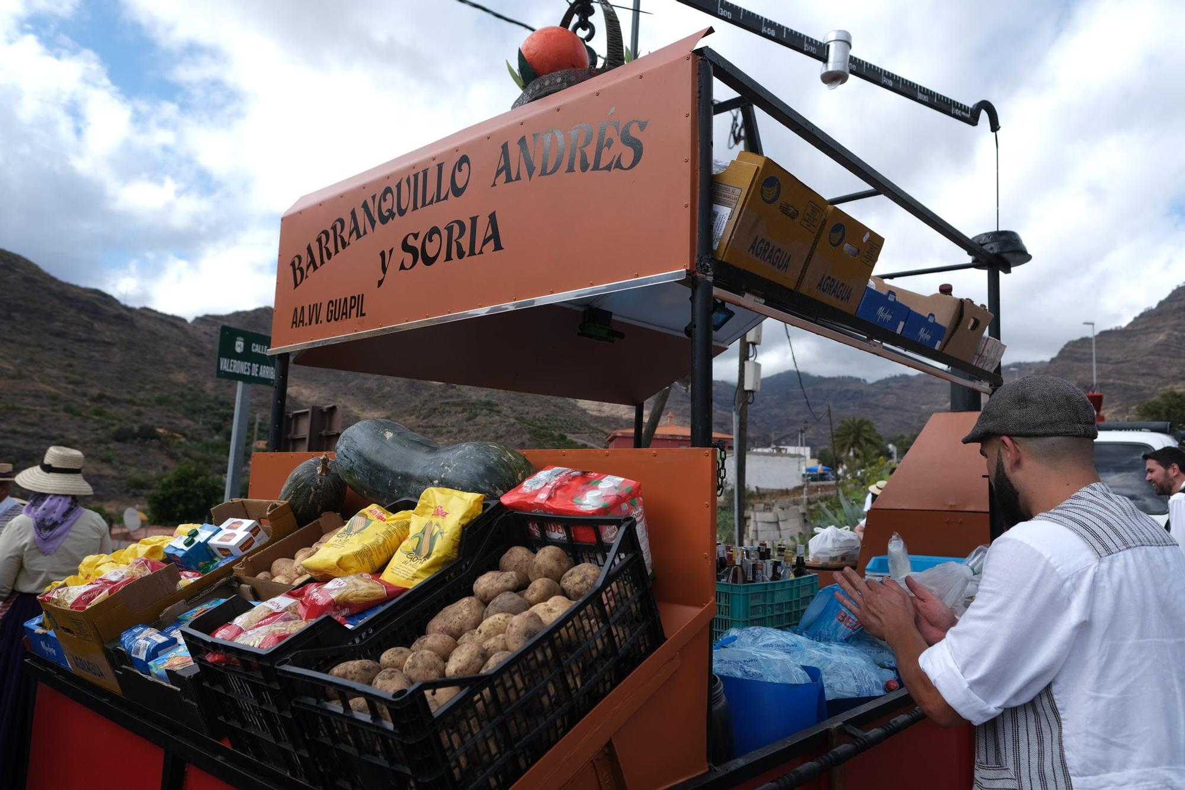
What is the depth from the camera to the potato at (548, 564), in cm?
235.9
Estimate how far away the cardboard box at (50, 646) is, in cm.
341.2
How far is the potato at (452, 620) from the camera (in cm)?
220.5
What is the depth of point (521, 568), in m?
2.449
